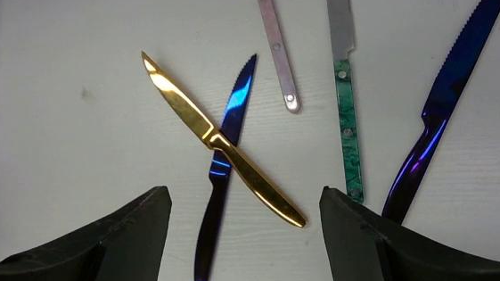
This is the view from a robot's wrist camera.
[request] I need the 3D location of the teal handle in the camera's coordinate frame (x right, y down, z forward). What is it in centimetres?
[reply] 8.0, -3.2, 27.2
